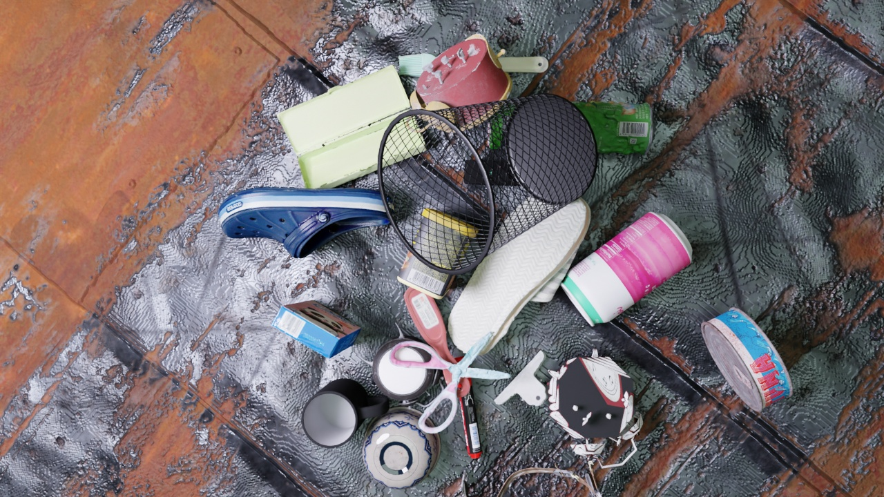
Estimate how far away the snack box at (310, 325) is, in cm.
86.9
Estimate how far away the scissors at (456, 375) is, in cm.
87.7
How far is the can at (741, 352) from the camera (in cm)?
83.1
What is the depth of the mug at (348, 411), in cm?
89.9
